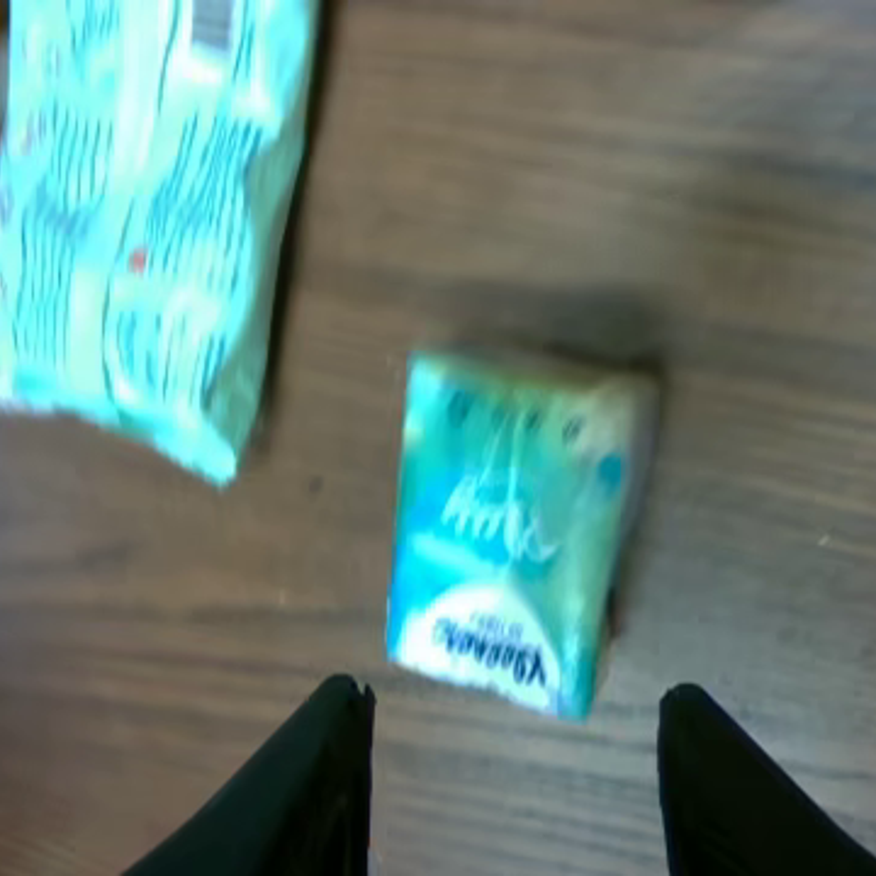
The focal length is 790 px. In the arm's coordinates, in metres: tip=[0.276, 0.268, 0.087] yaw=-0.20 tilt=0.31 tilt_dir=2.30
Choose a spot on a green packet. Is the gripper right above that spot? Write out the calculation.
Green packet: at (524, 427)
Spot straight below the gripper: (605, 563)
Gap right in the image ≈ -0.015 m
Gap up in the image ≈ 0.024 m
Image right, in the arm's axes = (cos(yaw), sin(yaw)) = (cos(-0.20), sin(-0.20)) = (0.980, -0.199)
Image up, in the arm's axes = (-sin(yaw), cos(yaw)) = (0.199, 0.980)
Move = gap right × image right + gap up × image up = -0.015 × (0.980, -0.199) + 0.024 × (0.199, 0.980) = (-0.010, 0.027) m
New position = tip + move = (0.276, 0.268) + (-0.010, 0.027) = (0.266, 0.295) m
Length of the move = √((-0.010)² + 0.027²) = 0.029 m
Lined up (within 0.02 m)? 0.029 ≥ 0.02, so no
